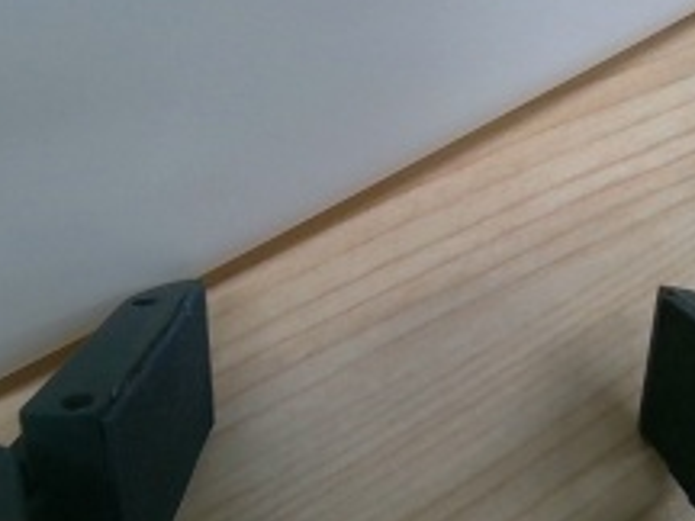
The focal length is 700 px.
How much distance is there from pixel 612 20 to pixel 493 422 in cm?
7.2

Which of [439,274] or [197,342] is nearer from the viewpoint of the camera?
[197,342]

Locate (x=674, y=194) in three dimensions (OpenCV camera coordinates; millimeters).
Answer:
(59, -12, 126)

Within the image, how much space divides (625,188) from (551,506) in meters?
0.06

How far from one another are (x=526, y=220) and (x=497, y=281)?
0.55 inches

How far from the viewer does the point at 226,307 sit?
0.375ft

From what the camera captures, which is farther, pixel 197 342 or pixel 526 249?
pixel 526 249

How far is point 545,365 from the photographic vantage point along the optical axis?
0.355 feet

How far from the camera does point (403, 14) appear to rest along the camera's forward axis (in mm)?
93

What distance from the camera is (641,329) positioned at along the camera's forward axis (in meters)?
0.11

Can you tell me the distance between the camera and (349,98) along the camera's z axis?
0.10 m

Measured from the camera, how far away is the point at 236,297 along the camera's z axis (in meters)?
0.12

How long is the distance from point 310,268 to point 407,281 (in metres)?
0.02

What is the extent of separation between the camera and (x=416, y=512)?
9.6cm

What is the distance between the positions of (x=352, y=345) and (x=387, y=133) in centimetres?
3.4

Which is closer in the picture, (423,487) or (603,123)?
(423,487)

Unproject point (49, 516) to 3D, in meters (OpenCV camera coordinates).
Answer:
(-0.028, 0.024, 0.064)

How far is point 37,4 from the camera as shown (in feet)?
0.22

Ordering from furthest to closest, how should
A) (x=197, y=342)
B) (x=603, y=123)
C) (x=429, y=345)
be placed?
(x=603, y=123) > (x=429, y=345) > (x=197, y=342)

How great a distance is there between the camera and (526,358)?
0.11 meters

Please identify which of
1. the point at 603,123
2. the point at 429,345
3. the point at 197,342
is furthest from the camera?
the point at 603,123

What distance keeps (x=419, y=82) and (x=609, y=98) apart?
0.175 feet

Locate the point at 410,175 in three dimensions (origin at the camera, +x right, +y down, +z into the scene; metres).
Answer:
(0.012, -0.016, 0.129)
